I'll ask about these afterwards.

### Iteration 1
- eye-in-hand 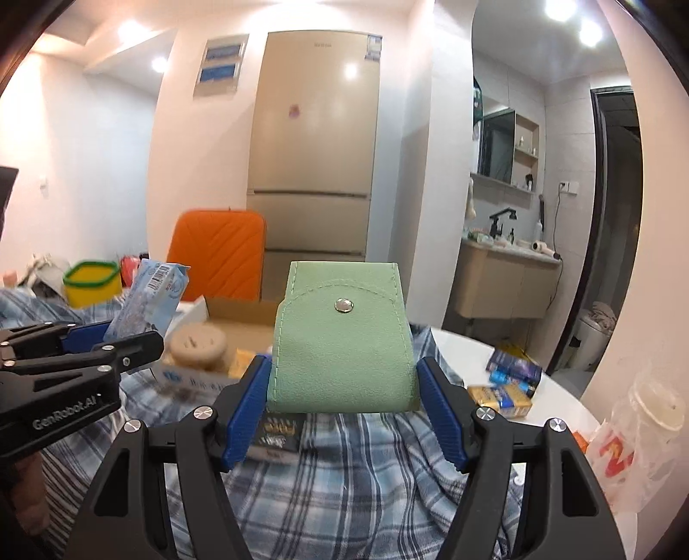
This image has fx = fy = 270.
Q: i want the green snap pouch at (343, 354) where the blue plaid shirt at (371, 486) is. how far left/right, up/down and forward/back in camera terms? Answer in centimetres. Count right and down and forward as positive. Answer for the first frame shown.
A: [+2, +14, +6]
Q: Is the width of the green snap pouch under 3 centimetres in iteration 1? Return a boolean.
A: False

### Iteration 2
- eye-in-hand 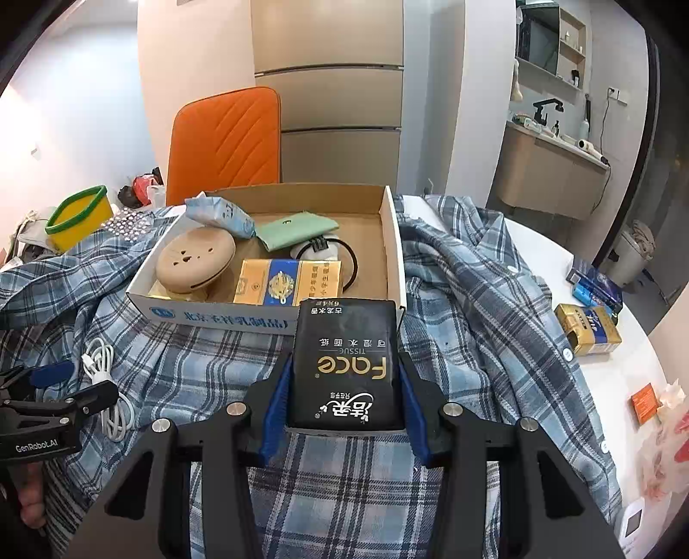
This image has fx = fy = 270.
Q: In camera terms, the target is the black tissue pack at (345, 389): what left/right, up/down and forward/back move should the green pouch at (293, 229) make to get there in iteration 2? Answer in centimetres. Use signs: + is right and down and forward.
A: [+5, +10, -15]
